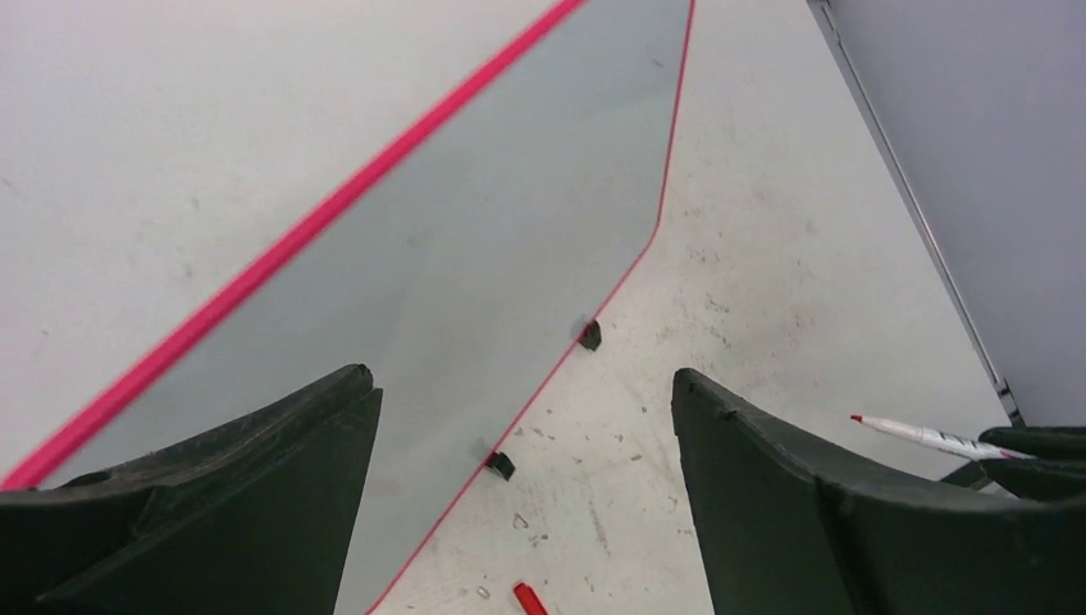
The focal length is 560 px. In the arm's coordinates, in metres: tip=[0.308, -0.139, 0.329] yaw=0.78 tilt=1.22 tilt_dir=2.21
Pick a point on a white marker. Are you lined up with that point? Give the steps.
White marker: at (963, 447)
Where the gripper would land if lowered straight down: (417, 439)
Error right in the picture ≈ 0.263 m
Error up in the picture ≈ -0.007 m
Picture right, in the arm's axes = (cos(yaw), sin(yaw)) = (cos(0.78), sin(0.78)) = (0.711, 0.703)
Picture up, in the arm's axes = (-sin(yaw), cos(yaw)) = (-0.703, 0.711)
Move = error right * picture right + error up * picture up = 0.263 * (0.711, 0.703) + (-0.007) * (-0.703, 0.711) = (0.192, 0.180) m
Goal = tip + move = (0.308, -0.139) + (0.192, 0.180) = (0.500, 0.041) m
Length of the move = sqrt(0.192^2 + 0.180^2) = 0.263 m
Lined up (within 0.02 m)? 0.263 >= 0.02, so no
